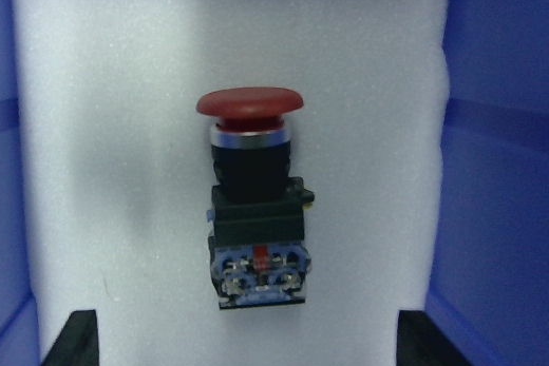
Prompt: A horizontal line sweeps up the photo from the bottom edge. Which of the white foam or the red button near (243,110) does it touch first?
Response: the red button

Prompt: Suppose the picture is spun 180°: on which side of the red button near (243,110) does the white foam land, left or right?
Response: right

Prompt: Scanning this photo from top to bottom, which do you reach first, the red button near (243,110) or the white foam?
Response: the white foam

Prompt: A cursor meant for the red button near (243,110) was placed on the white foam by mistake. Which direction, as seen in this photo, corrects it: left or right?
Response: right

